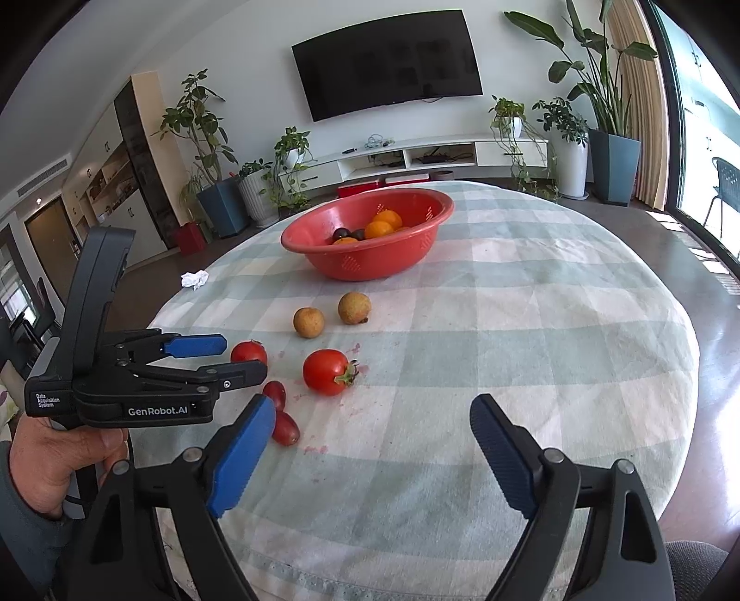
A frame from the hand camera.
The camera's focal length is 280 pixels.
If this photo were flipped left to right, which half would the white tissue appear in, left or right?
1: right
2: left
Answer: 1
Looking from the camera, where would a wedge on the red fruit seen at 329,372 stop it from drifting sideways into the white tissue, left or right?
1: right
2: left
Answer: 2
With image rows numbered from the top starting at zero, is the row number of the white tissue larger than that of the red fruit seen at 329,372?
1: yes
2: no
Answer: 2
